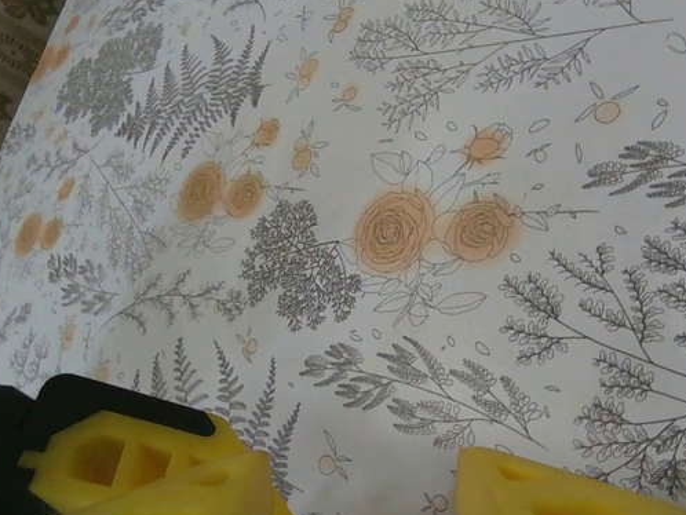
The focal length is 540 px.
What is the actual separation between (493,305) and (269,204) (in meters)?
0.142

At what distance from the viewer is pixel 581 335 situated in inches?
7.14

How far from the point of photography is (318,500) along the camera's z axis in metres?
0.218

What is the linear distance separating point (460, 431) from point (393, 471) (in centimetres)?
3.2

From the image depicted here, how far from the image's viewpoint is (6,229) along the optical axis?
48.8cm

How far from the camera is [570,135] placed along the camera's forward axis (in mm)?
208

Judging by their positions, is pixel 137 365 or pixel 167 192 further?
pixel 167 192

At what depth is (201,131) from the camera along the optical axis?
0.357 meters

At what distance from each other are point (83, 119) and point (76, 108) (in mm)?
24

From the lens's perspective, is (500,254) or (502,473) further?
(500,254)

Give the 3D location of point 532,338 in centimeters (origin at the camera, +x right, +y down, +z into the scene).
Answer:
(6.8, 2.9, 19.1)

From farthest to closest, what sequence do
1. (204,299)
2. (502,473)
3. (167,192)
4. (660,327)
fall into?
(167,192)
(204,299)
(660,327)
(502,473)

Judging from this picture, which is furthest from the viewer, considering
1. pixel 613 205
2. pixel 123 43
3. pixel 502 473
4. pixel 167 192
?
pixel 123 43

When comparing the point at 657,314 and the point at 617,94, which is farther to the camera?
the point at 617,94

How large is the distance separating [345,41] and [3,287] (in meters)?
0.353

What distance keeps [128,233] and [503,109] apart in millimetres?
259

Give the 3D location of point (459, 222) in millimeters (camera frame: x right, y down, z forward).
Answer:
(49, -15, 224)

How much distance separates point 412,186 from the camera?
24.4cm

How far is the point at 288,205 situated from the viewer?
286mm

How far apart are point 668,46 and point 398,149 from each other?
0.115 m

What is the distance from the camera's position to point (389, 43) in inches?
11.14

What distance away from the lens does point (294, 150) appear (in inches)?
11.72

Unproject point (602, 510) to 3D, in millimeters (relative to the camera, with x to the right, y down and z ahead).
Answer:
(34, 33, 69)
